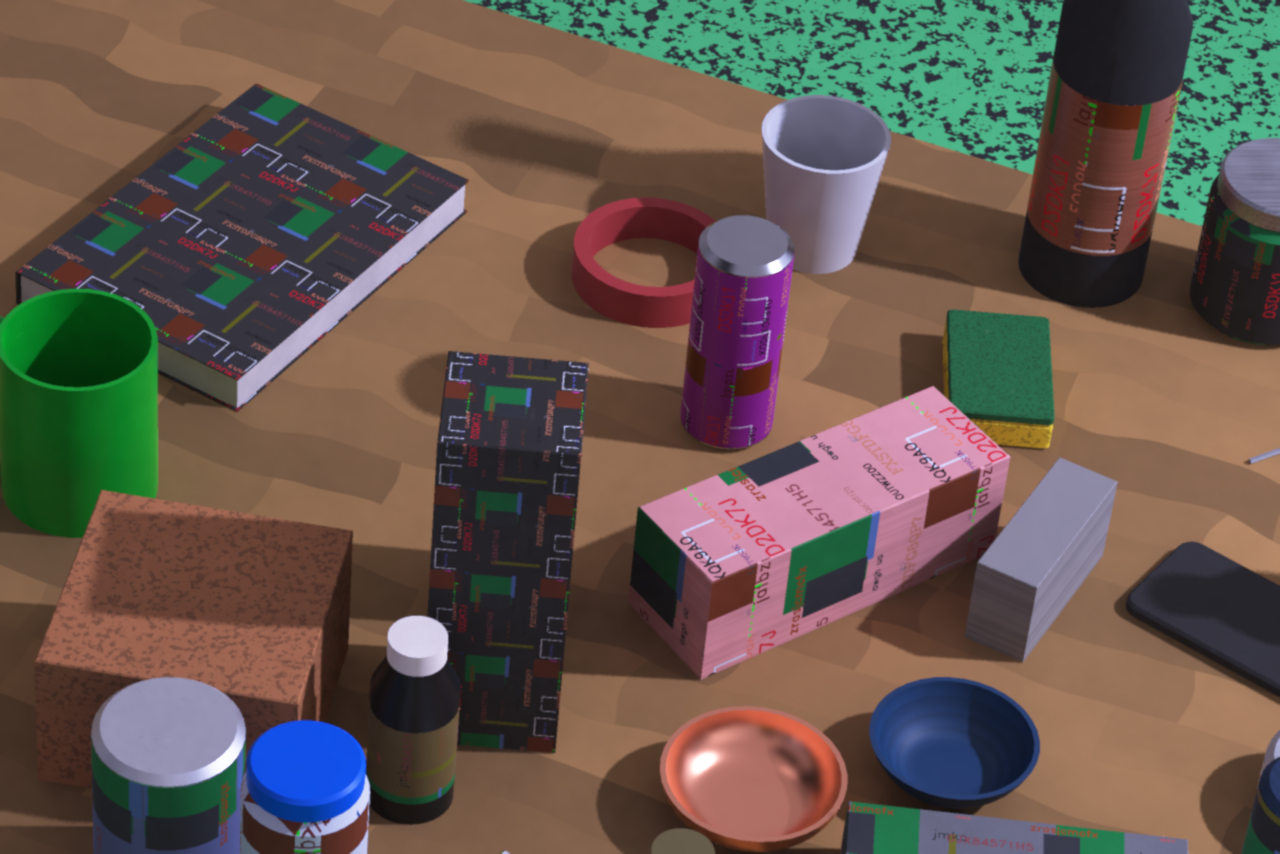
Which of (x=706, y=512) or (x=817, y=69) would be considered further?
(x=817, y=69)

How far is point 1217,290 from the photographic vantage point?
242.0cm

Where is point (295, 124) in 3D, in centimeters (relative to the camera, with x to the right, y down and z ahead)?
(-20.9, -18.4, 248.7)

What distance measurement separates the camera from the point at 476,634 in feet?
6.830

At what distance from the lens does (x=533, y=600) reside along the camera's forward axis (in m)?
2.065

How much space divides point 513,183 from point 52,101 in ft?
0.955

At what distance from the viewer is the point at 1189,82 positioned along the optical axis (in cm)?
382.6

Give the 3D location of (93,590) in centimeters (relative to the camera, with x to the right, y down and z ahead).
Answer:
(-27.7, 8.3, 207.9)

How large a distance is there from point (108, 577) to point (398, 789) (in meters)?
0.183

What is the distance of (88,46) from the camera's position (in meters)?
2.573

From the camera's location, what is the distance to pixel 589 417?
2340 mm

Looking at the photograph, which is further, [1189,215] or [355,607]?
[1189,215]

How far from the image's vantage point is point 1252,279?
239.9 cm

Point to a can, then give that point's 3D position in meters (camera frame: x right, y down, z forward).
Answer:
[736, 332], at (0.053, -0.052, 2.266)

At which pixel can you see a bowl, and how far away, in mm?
[753, 778], 2127 mm

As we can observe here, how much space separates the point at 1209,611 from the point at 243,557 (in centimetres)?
53.5

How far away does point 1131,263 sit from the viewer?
2438 millimetres

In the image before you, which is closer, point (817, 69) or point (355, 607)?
point (355, 607)

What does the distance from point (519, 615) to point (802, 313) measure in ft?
1.377
